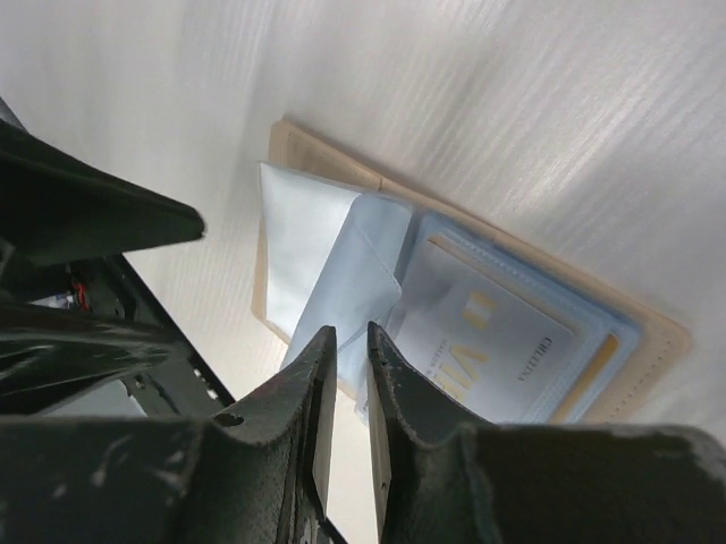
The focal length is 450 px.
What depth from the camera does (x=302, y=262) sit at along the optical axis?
0.613 ft

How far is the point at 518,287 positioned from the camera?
0.420 ft

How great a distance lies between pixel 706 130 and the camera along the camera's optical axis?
3.94 inches

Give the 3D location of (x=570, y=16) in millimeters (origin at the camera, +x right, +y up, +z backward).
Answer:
(52, 65, -110)

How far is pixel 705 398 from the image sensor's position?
0.382ft

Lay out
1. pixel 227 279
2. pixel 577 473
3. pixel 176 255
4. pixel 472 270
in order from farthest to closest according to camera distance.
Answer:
pixel 176 255 > pixel 227 279 > pixel 472 270 > pixel 577 473

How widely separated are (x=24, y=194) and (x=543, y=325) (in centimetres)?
17.6

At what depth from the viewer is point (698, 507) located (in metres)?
0.030

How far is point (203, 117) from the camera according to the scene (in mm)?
215

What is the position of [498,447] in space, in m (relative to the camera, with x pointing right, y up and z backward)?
(0.010, -0.013, -0.033)

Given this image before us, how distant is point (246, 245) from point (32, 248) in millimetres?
88

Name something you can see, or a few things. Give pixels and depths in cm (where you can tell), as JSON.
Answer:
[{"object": "clear sleeve", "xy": [342, 255]}, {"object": "credit card", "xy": [477, 341], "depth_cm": 14.1}]

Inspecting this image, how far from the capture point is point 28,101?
0.353 metres

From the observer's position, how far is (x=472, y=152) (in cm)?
13.6

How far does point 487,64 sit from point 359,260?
0.250 ft

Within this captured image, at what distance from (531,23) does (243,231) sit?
0.513ft

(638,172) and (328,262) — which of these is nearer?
(638,172)

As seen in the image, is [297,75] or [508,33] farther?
[297,75]
